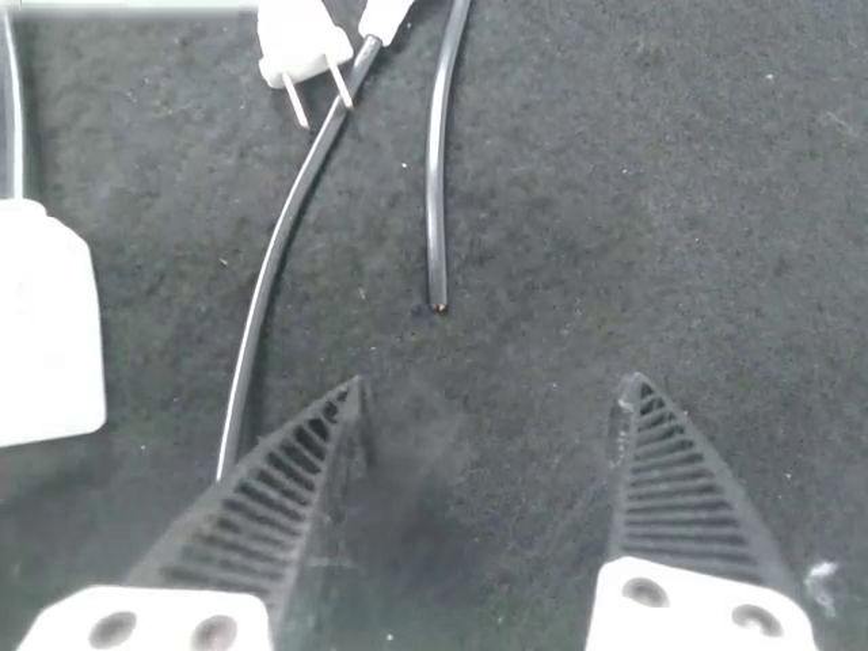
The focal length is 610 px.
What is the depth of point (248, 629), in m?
0.07
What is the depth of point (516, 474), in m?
0.16
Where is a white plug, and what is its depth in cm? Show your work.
Location: (303, 46)
Endpoints: (259, 64), (339, 64)
Size in the image = 339 - 259 = 80 px
Actual size ~ 2.0 cm
Depth = focal length * actual size / size in the image = 610 * 2.0 / 80 = 15.2 cm
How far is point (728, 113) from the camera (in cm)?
18.1
